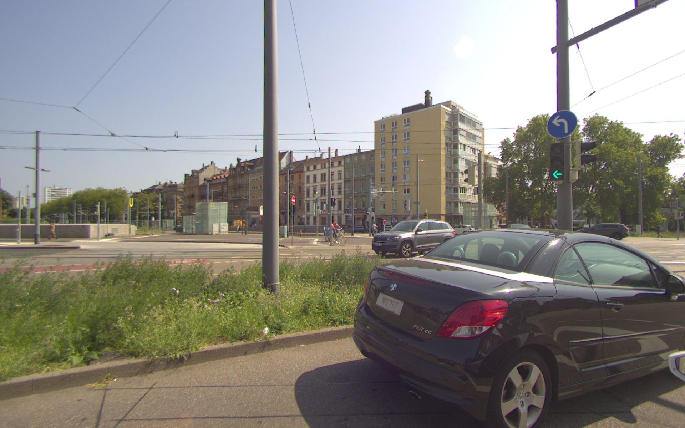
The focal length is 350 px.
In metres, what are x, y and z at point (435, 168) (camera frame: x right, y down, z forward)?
(16.88, -8.65, 65.30)

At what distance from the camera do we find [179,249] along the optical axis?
18477mm

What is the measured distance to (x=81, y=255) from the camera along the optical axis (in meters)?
15.2

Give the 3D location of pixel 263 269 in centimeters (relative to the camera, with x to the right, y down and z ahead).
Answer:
(-139, 87, 598)

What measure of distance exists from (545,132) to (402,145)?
212ft

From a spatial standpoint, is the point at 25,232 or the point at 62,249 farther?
the point at 25,232

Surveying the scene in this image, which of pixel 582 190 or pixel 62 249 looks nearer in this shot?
pixel 62 249

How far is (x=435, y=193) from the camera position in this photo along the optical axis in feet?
214

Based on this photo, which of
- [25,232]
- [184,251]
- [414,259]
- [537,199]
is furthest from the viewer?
[537,199]

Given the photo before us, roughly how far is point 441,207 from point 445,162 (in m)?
8.50

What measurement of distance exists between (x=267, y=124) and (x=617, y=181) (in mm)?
65110

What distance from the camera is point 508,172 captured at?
62703 mm

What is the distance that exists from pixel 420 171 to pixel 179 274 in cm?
6450

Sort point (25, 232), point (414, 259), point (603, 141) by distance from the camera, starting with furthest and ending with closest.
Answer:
1. point (603, 141)
2. point (25, 232)
3. point (414, 259)

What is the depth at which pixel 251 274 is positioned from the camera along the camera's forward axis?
295 inches

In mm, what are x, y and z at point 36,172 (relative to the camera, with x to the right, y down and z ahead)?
(-20185, -2782, 22969)

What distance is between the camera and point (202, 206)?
4681 centimetres

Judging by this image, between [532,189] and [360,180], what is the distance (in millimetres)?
34526

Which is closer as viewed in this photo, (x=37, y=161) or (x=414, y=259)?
(x=414, y=259)

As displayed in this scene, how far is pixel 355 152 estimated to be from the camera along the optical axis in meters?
79.4

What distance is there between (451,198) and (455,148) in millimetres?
9238

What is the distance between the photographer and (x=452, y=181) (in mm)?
68063

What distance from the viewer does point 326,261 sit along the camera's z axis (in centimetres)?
733
